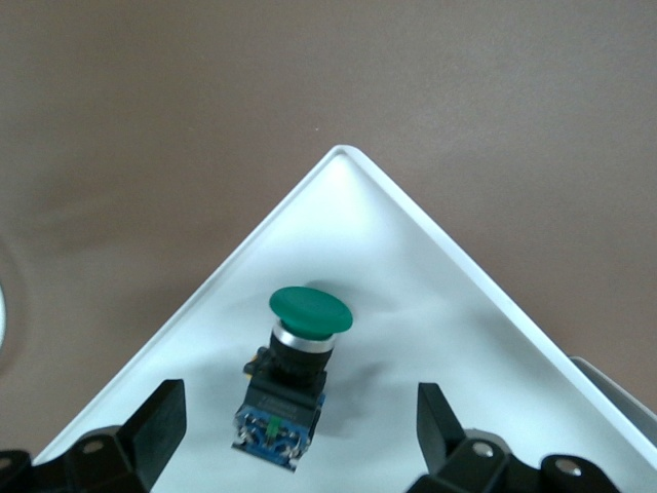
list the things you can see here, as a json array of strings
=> ["green push button", "white tray", "black gripper fingers", "brownish surface"]
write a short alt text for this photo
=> a push button lies in a white tray between two black gripper fingers.
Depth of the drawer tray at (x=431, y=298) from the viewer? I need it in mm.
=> About 220 millimetres.
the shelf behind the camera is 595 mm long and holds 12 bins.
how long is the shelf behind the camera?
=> the shelf is 595 mm long.
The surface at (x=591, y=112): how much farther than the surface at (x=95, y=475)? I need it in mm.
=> About 145 millimetres.
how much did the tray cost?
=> can't tell from the photo
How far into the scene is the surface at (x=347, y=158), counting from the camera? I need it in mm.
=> About 198 millimetres.
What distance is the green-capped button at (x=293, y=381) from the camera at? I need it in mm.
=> About 195 millimetres.
